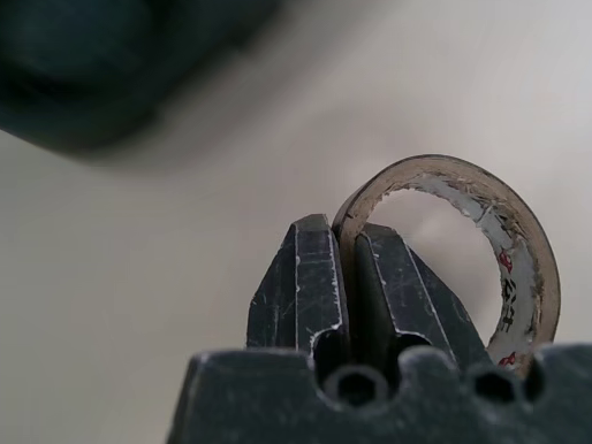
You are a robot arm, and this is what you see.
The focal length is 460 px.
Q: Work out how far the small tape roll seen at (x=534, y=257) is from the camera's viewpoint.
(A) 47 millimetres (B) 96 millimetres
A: B
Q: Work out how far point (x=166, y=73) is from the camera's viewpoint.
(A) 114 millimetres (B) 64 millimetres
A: A
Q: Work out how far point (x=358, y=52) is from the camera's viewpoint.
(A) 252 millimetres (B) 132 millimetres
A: B
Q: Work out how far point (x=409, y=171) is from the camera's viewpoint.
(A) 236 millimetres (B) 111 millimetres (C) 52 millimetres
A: B
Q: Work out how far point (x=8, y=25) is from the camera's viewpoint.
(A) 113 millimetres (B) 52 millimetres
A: A
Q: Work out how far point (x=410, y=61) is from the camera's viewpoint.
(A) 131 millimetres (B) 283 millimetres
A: A
